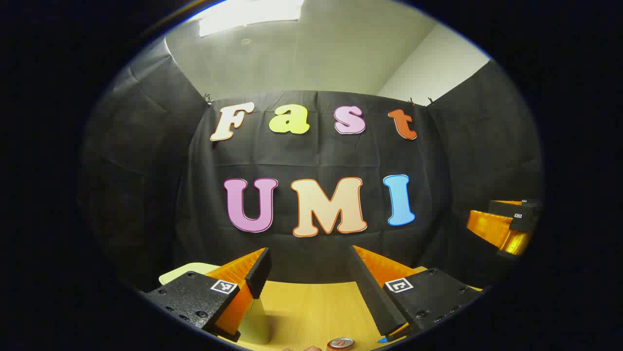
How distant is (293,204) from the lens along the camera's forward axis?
68.8cm

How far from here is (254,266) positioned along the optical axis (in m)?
0.110

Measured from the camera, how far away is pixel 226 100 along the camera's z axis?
2.840ft

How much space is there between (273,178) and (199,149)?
552 mm

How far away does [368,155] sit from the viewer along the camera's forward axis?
29.53 inches

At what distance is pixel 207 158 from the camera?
74.9cm

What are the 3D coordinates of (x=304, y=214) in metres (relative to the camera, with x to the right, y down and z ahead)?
(-0.030, 0.184, 0.676)

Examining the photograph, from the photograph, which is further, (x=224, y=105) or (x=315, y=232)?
(x=224, y=105)

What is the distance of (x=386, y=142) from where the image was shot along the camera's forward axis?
0.767 m

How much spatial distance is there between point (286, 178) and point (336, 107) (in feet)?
1.832

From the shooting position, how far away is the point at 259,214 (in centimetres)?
68.4

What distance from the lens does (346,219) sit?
26.38 inches

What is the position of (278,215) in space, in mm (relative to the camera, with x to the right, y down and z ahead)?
(-148, 195, 677)

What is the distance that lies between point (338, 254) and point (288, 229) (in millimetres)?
271

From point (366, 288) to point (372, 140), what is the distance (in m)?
0.817

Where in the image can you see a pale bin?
(180,272)

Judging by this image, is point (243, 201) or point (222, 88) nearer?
point (243, 201)

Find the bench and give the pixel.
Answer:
(311, 307)

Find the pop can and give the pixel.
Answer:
(340, 343)

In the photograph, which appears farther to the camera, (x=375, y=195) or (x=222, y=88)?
(x=222, y=88)
